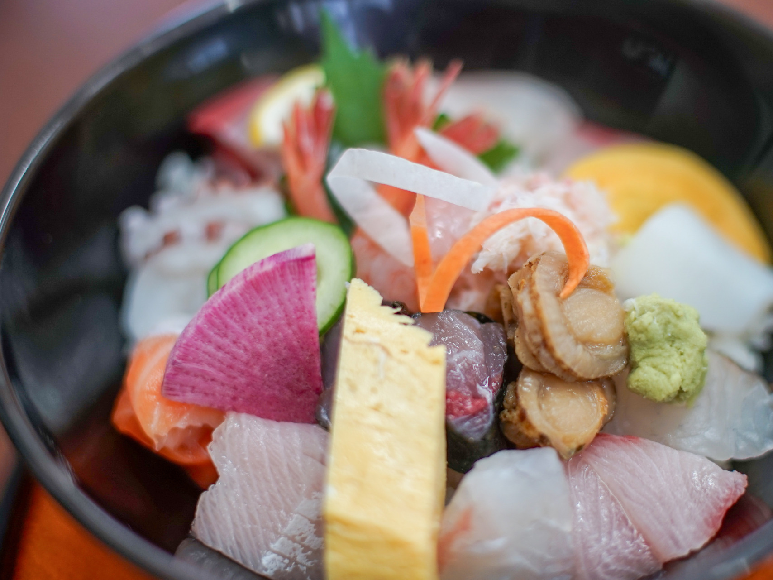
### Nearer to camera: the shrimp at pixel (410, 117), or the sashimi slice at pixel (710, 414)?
sashimi slice

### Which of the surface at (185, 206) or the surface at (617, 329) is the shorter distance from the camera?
surface at (617, 329)

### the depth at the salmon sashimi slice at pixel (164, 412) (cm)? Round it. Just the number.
15

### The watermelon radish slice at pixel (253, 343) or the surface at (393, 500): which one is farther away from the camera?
watermelon radish slice at pixel (253, 343)

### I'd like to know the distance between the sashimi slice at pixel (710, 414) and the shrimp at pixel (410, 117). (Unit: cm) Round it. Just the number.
11

